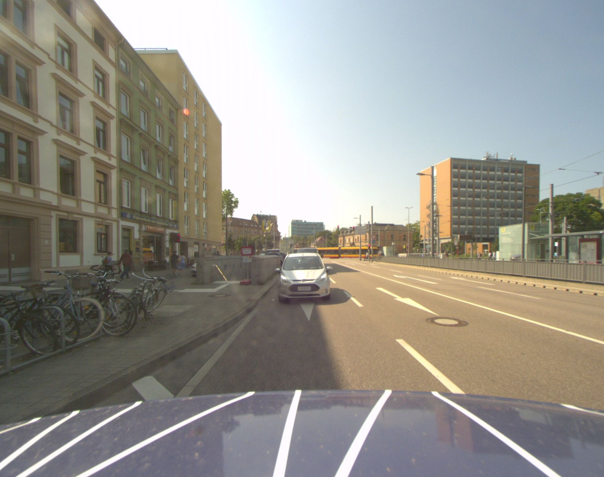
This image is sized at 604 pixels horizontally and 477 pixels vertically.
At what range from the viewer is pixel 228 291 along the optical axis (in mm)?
10884

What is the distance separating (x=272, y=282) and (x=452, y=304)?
29.1 feet

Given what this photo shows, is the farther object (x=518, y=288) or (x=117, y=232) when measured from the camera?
(x=117, y=232)

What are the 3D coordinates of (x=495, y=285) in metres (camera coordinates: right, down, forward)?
(9.64, 2.36, 13.28)

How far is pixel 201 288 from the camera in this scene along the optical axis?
39.1ft

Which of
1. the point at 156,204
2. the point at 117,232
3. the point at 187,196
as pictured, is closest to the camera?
the point at 117,232

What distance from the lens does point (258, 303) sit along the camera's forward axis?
8555mm

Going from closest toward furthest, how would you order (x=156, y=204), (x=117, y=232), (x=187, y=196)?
(x=117, y=232), (x=156, y=204), (x=187, y=196)

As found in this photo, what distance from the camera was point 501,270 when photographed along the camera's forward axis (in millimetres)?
15077

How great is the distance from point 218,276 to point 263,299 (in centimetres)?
573

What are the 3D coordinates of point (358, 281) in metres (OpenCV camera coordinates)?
(3.06, 2.36, 14.25)

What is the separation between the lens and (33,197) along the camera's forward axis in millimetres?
12928

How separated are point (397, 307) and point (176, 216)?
85.5 ft

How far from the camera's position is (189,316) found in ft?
21.9

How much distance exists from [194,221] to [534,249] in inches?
1447

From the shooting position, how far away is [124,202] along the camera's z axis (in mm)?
20726

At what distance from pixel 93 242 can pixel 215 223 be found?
23.2 meters

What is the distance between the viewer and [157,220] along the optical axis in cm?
2407

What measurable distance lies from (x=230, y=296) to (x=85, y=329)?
219 inches

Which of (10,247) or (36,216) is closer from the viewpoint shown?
(10,247)

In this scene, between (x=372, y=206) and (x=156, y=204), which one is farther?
(x=372, y=206)

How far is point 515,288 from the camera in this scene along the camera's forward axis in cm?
1219

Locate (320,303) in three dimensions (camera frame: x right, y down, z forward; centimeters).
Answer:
(62, 216, 871)
